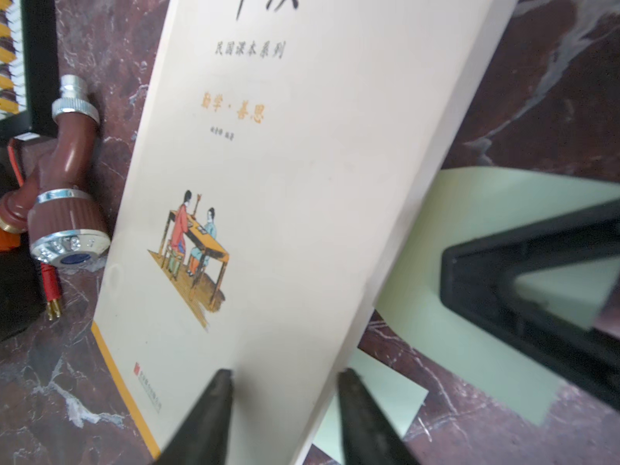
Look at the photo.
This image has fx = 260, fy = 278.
Would a block dropped immediately to the image-left of the book at x=306, y=102 crowd the space between the book at x=306, y=102 and the brown nozzle at x=50, y=207? Return JSON.

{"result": "yes"}

With view-space z negative in front of the camera, would the brown nozzle at x=50, y=207 or the book at x=306, y=102 have a z of greater magnitude? Answer the brown nozzle at x=50, y=207 or the book at x=306, y=102. Return JSON.

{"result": "the brown nozzle"}

Turn the image a quarter turn anticlockwise: which of the pale green paper sticky note at x=399, y=396 or the brown nozzle at x=50, y=207 is then nearer the right-hand edge? Return JSON.

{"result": "the pale green paper sticky note"}

Suppose the frame gets spun around a half turn. Would the brown nozzle at x=50, y=207 then be to the right or left of the pale green paper sticky note at x=399, y=396? Return JSON.

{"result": "right"}

In a y-up frame laid over the photo, is the y component of the offset vector from the pale green paper sticky note at x=399, y=396 toward the brown nozzle at x=50, y=207 negative or positive? Return JSON.

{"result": "positive"}

